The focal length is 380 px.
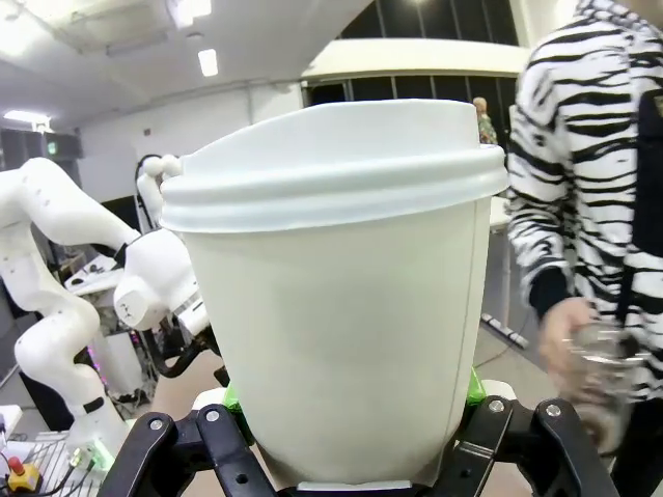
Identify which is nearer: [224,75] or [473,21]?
[224,75]

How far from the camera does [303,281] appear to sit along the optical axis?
0.213 feet

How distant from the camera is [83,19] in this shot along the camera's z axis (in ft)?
6.174

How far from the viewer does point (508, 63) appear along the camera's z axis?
242.39 inches

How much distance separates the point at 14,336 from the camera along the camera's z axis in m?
2.074

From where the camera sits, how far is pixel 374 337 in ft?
0.228

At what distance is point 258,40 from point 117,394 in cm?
379.3

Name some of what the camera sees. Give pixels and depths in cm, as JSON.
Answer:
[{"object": "lidded cup", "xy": [342, 288], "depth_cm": 6.5}]

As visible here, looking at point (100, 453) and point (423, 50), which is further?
point (423, 50)

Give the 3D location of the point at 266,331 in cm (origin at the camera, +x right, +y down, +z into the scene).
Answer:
(-1.3, 1.6, 7.2)

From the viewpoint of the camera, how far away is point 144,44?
9.390 feet

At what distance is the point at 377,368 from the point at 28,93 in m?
4.693

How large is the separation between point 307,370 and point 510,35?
809.0 cm

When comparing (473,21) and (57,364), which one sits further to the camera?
(473,21)

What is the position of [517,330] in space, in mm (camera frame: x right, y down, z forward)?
(1207, 527, 2210)

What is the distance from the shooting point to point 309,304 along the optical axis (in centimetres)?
6.7

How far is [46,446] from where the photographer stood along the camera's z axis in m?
0.747

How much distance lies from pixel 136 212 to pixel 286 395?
9.981ft
